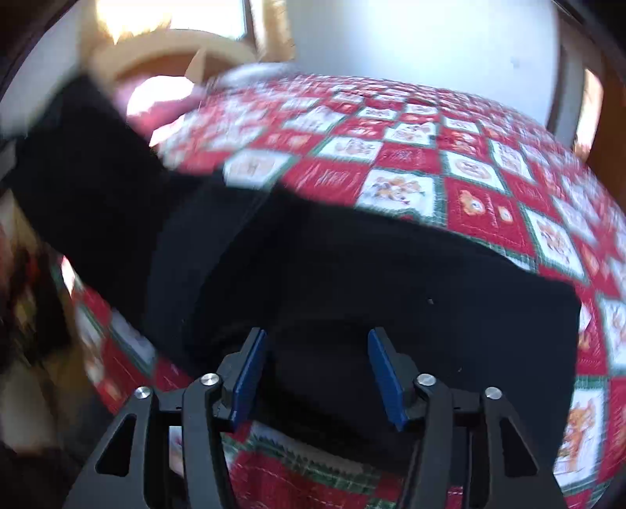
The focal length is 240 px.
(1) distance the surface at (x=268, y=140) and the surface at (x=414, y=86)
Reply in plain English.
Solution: Measured point to point, the surface at (x=268, y=140) and the surface at (x=414, y=86) are 39 inches apart.
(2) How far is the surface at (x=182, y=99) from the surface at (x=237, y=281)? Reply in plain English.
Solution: The segment joining the surface at (x=182, y=99) and the surface at (x=237, y=281) has a length of 34 inches.
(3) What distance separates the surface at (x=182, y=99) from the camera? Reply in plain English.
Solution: The camera depth at the surface at (x=182, y=99) is 23 inches.
